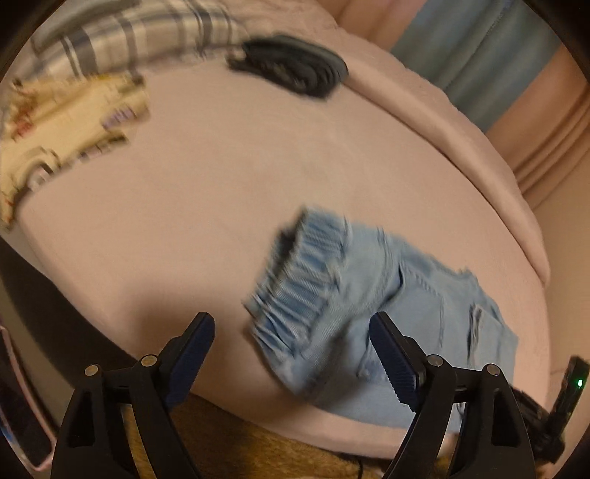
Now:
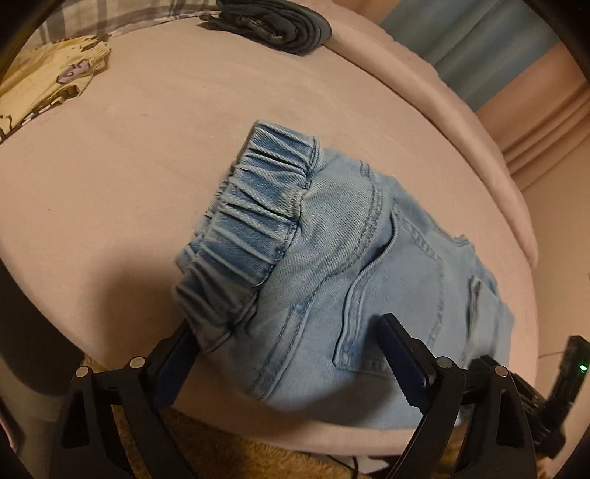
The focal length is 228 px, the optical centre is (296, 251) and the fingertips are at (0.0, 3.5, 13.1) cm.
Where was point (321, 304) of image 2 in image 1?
[351, 336]
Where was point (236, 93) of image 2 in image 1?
[271, 151]
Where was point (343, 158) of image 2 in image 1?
[365, 230]
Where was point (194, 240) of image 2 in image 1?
[260, 291]
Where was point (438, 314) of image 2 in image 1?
[439, 339]
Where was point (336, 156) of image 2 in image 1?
[359, 230]
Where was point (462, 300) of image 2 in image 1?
[463, 327]
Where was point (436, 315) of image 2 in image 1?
[438, 341]
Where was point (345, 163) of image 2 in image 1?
[366, 235]
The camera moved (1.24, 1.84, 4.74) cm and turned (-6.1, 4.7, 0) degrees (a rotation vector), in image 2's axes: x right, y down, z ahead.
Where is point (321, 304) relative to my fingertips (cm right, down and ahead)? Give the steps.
Match in image 1: (351, 336)
Lens distortion: small
Without the rotation = (351, 336) rotated by (6.1, -4.7, 0) degrees = (330, 308)
Parallax in x = 330 - 321 = 9 px, too small to triangulate
Depth ≈ 10.2 cm
Right of the camera = (x - centre x) × depth / focal length = (321 - 296) × 10.2 / 228 = 1.1 cm
Down from the camera = (y - centre y) × depth / focal length = (304 - 251) × 10.2 / 228 = 2.4 cm
From the fingertips = (right, down, depth) - fingertips = (1.1, 2.4, 10.2) - (0.0, 3.5, 13.1) = (1.1, -1.1, -2.9) cm
Would closing now pinch that exact spot? maybe
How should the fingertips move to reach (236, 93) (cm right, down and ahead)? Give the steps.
Match in image 1: (271, 151)
Lens distortion: too large to triangulate
Depth ≈ 18.4 cm
Right of the camera ≈ -6.0 cm
Down from the camera ≈ -16.1 cm
From the fingertips = (right, down, depth) - fingertips = (-6.0, -16.1, 18.4) - (0.0, 3.5, 13.1) = (-6.0, -19.6, 5.3) cm
Would closing now pinch that exact spot? no
